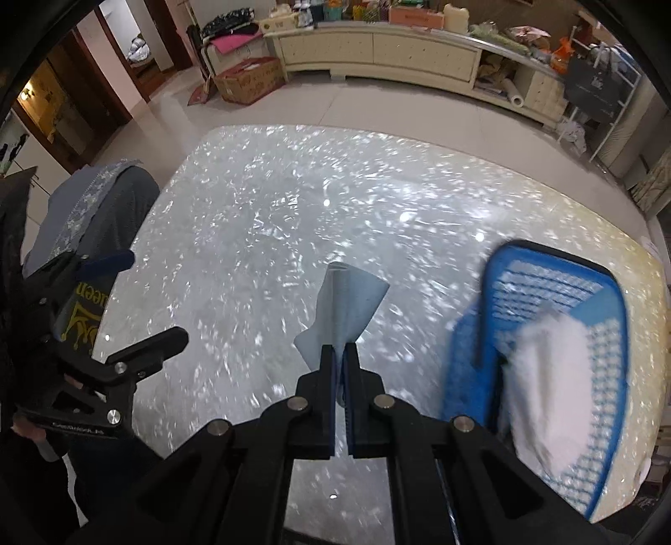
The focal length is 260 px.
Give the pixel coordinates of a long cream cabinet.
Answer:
(378, 55)

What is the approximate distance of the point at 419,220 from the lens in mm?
284

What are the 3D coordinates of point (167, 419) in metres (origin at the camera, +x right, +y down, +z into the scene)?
(-0.200, 0.157, 0.225)

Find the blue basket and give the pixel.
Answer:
[558,294]

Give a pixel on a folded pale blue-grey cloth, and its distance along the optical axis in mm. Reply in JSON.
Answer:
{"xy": [348, 308], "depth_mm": 122}

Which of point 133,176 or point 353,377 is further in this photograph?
point 133,176

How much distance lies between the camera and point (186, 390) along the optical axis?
23.7cm

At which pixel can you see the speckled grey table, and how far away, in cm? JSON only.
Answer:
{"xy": [273, 218], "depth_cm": 30.3}

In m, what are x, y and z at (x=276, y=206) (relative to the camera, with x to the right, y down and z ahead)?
(-0.076, -0.103, 0.310)

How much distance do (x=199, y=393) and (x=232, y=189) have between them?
0.905 ft

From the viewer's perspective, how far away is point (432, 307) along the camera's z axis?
0.810ft

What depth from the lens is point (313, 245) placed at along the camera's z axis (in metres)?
0.284

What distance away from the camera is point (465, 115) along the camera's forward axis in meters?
1.002

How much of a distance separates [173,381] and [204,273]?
138 millimetres

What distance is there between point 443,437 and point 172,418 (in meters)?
0.297

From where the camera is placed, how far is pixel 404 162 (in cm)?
32.0

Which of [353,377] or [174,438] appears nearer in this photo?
[353,377]

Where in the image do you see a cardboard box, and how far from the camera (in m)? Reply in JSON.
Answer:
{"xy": [248, 80], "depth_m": 1.030}

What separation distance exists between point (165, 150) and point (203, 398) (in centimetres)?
162.2

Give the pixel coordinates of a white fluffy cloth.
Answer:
(550,377)

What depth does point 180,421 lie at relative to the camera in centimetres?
22.4

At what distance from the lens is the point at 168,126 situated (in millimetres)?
1290

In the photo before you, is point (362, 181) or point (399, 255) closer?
point (399, 255)
